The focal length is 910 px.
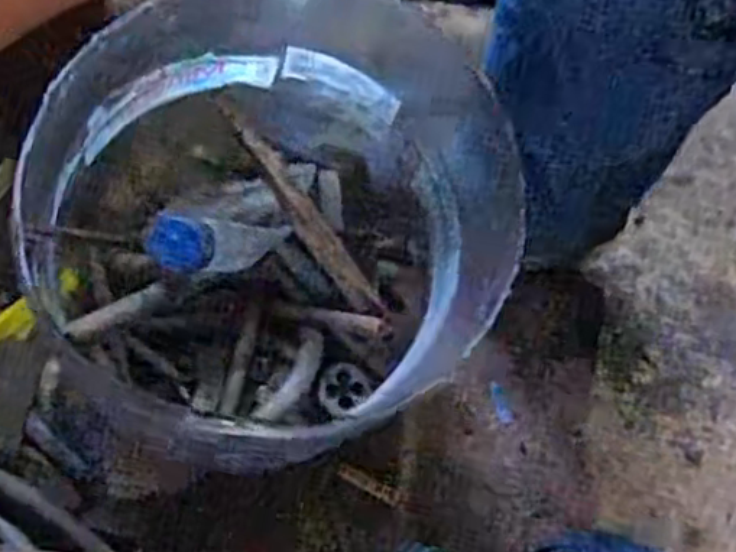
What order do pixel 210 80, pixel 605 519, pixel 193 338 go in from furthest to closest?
pixel 605 519 → pixel 193 338 → pixel 210 80

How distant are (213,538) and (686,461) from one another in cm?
35.9

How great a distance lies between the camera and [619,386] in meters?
0.732

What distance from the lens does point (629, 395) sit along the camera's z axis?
73.1 centimetres

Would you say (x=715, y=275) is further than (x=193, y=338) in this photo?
Yes

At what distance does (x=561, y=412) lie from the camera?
71.8 centimetres

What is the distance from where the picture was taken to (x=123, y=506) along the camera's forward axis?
62.6 cm

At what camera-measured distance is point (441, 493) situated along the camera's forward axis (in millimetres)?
692

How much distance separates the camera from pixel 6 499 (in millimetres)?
602

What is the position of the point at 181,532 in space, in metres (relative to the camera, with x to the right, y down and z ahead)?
(-0.134, 0.184, 0.637)

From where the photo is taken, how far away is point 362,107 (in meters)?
0.575

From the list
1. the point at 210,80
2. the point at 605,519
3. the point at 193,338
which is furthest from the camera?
the point at 605,519

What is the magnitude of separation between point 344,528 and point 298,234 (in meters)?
0.230

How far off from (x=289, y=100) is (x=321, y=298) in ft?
0.434

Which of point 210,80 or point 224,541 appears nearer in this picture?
point 210,80

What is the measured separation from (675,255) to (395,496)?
0.965 feet

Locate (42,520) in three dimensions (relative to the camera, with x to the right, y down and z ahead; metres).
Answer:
(-0.227, 0.172, 0.607)

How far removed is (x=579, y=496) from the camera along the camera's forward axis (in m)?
0.702

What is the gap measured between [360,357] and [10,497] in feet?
0.857

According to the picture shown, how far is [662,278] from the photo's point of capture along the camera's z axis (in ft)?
2.483

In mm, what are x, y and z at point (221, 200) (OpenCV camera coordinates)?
(-105, -55, 646)

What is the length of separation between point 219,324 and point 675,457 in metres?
0.361

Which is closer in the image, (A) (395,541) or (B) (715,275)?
(A) (395,541)
